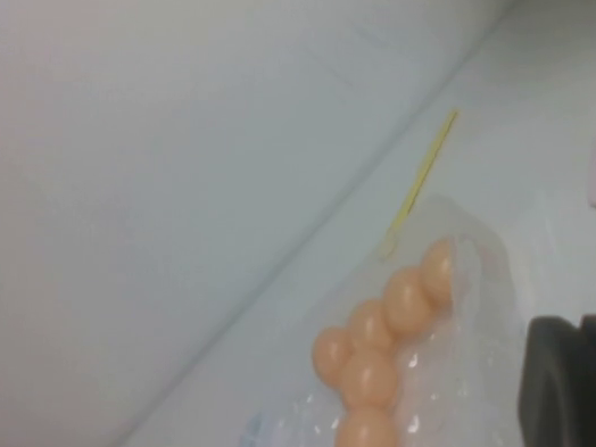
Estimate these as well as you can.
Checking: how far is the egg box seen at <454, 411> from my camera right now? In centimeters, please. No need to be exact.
43 centimeters
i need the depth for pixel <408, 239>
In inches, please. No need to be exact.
25 inches
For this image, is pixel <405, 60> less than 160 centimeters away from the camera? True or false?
True
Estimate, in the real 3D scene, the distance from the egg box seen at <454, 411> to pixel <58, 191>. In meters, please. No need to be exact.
0.49 meters
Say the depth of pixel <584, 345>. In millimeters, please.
100 millimeters
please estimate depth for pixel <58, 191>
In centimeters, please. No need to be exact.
74 centimeters
